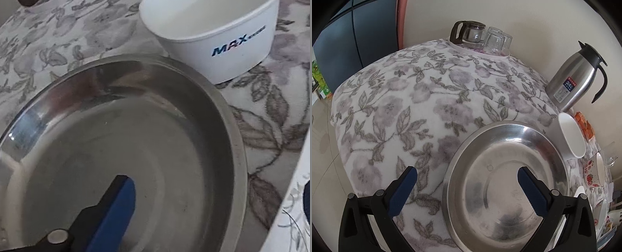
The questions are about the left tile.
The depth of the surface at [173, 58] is 21.9 cm.
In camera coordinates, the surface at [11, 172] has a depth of 25.6 cm.
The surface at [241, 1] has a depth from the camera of 24.6 cm.
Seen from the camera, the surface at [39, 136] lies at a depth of 27.3 cm.
